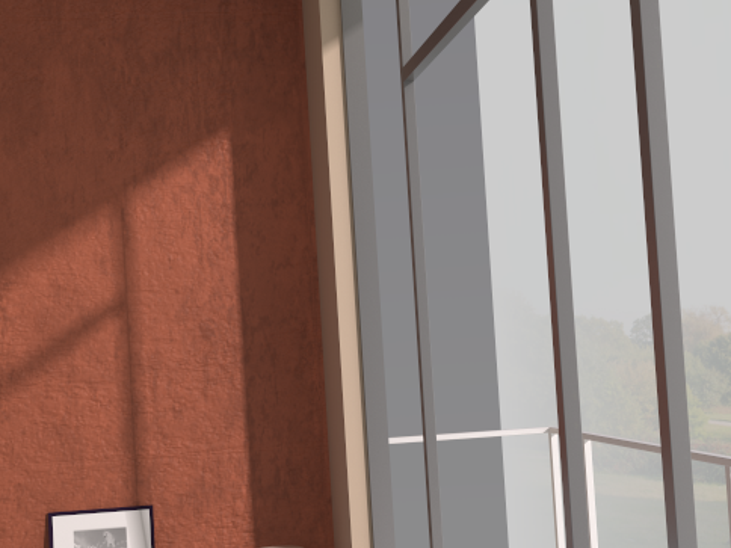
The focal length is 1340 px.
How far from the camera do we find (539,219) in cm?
2338

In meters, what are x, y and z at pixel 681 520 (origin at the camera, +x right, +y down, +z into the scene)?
(0.56, 0.44, 2.38)

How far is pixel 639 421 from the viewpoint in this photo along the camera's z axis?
22408 mm

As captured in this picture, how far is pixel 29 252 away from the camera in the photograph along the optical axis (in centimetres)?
593

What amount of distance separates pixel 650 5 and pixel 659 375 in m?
0.67

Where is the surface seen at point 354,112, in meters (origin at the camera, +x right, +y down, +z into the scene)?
(-0.05, -0.67, 5.58)

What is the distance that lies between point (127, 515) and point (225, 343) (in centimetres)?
88

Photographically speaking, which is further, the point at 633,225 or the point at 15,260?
the point at 633,225

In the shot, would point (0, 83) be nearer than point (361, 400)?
No

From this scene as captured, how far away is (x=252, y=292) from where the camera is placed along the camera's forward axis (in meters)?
6.08

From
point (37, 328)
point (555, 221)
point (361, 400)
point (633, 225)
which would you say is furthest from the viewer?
point (633, 225)

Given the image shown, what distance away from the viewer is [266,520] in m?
6.02

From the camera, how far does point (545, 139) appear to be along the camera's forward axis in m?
2.91

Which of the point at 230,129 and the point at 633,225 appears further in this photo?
the point at 633,225

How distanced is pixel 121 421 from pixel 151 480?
0.97ft

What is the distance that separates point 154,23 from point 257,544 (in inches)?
94.8

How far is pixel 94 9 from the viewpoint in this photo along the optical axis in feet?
19.8

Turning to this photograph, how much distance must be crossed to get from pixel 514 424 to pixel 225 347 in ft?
59.0

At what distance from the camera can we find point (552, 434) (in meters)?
5.66

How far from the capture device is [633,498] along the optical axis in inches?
883

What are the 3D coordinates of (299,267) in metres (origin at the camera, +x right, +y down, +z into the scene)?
(-0.30, -0.03, 6.12)

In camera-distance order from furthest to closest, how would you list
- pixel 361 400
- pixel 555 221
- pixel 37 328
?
pixel 37 328
pixel 361 400
pixel 555 221

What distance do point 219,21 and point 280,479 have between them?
211 centimetres
